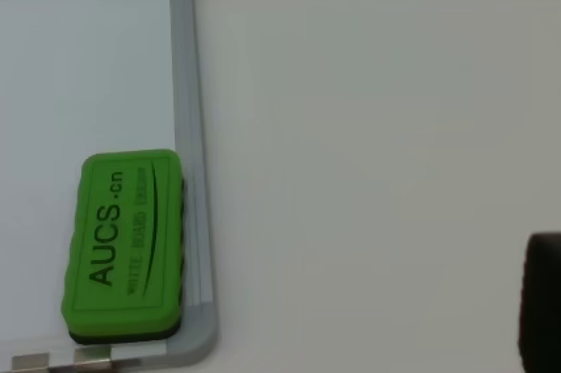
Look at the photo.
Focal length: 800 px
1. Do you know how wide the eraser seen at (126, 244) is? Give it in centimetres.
5.9 cm.
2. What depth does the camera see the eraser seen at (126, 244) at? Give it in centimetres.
41.6 cm.
